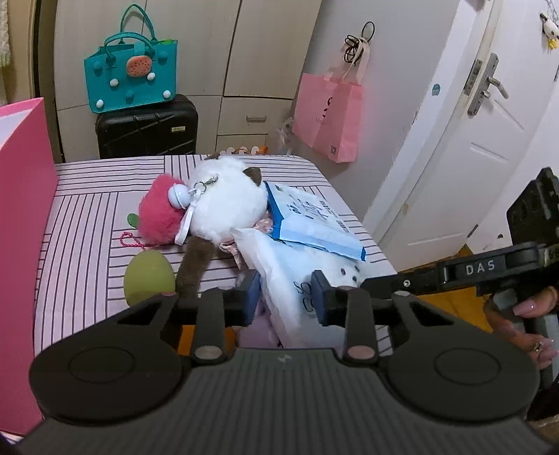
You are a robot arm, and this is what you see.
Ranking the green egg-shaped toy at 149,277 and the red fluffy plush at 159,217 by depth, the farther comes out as the red fluffy plush.
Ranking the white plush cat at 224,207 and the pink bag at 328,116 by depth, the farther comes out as the pink bag.
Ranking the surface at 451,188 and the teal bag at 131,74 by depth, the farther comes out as the surface at 451,188.
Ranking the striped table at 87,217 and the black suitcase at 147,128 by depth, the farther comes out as the black suitcase.
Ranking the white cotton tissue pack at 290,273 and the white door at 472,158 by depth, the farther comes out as the white door.
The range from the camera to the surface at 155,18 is 0.637 m.
